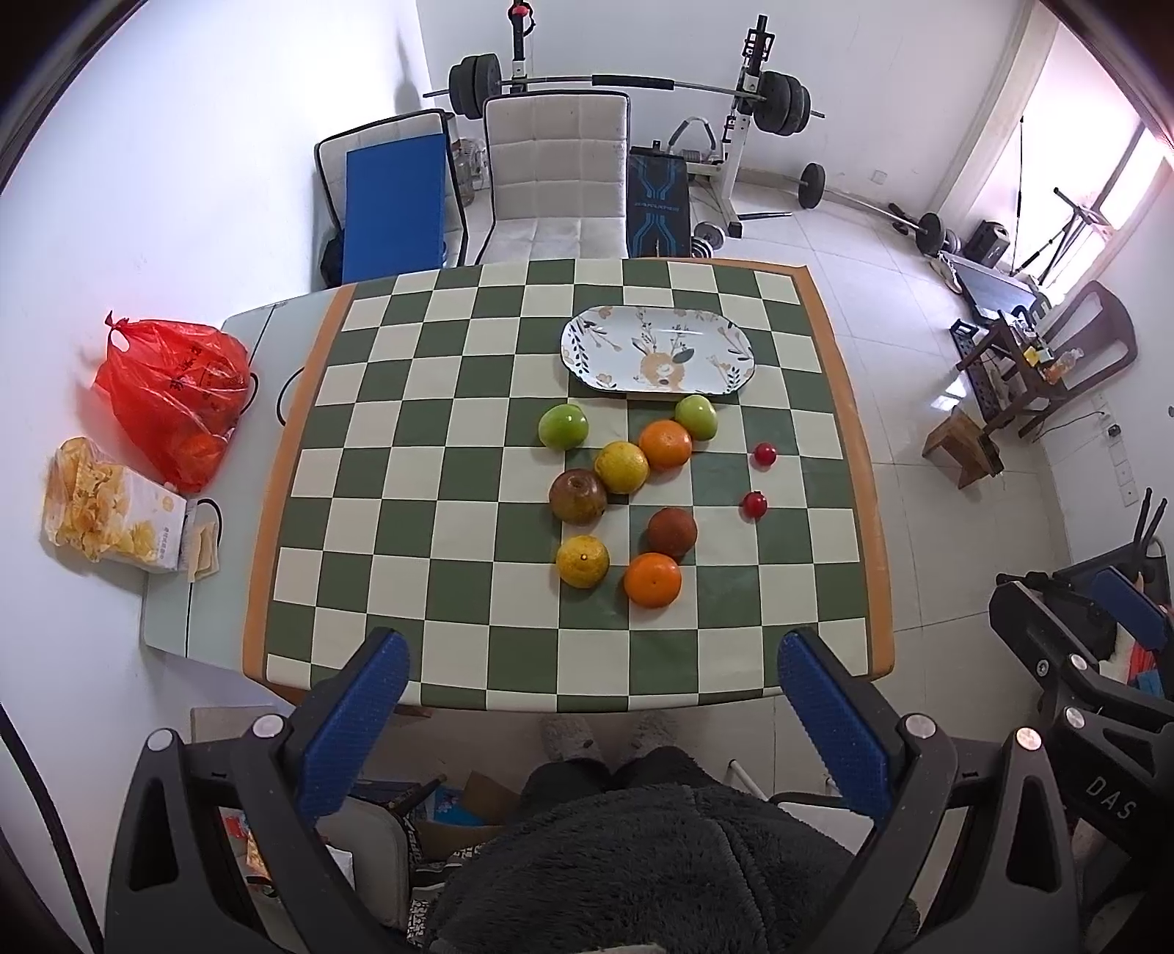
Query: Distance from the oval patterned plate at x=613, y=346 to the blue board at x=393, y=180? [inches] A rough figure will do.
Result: 35 inches
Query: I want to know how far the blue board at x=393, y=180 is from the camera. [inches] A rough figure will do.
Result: 35 inches
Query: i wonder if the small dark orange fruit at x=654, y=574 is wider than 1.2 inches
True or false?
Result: true
